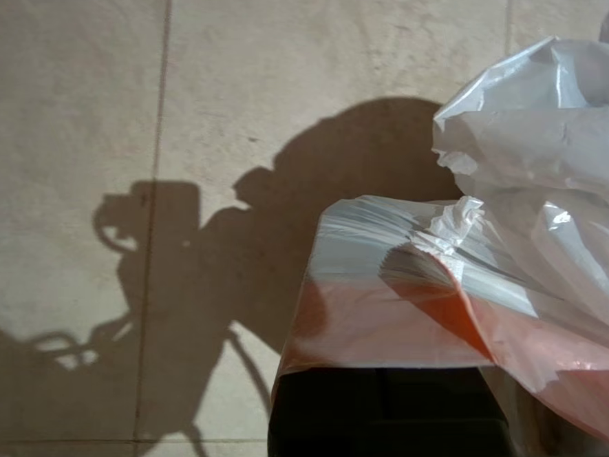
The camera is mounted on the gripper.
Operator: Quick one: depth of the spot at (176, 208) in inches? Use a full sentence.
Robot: The z-distance from the camera to the spot at (176, 208) is 14.6 inches.
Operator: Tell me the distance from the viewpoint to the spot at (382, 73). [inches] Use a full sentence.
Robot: Along the camera's viewing axis, the spot at (382, 73) is 15.9 inches out.
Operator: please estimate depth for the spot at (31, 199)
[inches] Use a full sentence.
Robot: Measured from the camera, the spot at (31, 199) is 13.9 inches away.
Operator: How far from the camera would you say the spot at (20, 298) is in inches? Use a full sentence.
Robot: From the lens, the spot at (20, 298) is about 13.8 inches away.
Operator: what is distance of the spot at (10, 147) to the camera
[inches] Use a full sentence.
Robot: The spot at (10, 147) lies at roughly 13.8 inches from the camera.
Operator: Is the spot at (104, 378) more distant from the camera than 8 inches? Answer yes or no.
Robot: Yes
